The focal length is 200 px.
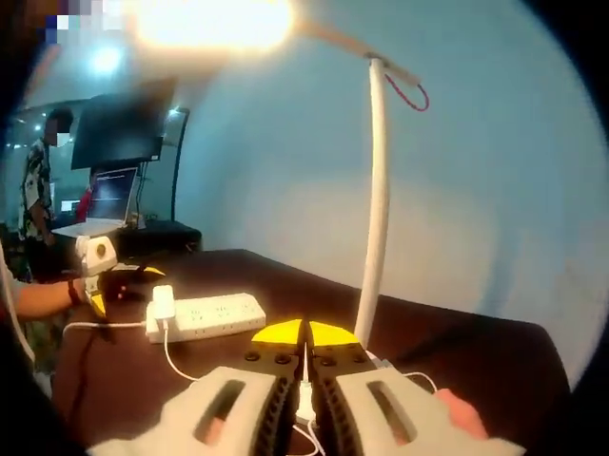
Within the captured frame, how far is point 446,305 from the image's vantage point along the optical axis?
0.357 metres

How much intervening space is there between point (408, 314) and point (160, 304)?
434 mm

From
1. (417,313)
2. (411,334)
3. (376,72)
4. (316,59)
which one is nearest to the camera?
(376,72)

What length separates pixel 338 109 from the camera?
55.2cm

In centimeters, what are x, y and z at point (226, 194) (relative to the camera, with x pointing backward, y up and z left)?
(-104.9, 19.7, 44.2)

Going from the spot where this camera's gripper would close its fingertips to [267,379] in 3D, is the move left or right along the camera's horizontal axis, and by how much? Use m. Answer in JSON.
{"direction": "left", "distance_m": 0.023}

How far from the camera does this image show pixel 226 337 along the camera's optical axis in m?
0.254

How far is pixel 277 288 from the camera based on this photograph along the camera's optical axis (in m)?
0.484

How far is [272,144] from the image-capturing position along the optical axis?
77.1cm

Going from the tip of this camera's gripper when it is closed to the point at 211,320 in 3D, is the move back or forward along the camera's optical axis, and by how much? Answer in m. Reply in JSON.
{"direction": "forward", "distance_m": 0.125}

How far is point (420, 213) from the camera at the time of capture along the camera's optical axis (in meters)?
0.408

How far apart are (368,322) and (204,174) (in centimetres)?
151.6

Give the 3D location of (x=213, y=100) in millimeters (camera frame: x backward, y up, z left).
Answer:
(-1361, 1140, 815)

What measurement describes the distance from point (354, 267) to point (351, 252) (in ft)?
0.140

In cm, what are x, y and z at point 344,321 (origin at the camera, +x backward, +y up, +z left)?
(-33.6, -16.9, -7.1)

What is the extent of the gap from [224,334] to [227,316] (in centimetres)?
3.0

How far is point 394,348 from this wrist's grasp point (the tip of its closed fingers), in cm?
21.1

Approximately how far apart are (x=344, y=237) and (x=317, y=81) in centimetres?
58.5

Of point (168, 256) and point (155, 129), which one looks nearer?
point (155, 129)

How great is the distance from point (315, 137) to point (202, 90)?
2.124 metres

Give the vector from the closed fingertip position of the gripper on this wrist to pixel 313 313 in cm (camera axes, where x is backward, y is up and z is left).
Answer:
(-23.6, -10.8, -0.3)

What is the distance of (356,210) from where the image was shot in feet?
1.727

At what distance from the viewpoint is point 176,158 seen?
2.083m

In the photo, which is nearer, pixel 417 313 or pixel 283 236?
pixel 417 313

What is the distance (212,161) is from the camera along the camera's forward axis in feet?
4.009

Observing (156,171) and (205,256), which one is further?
(156,171)

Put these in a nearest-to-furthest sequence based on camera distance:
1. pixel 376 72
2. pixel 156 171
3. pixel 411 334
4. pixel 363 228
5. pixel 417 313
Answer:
pixel 376 72
pixel 411 334
pixel 417 313
pixel 363 228
pixel 156 171
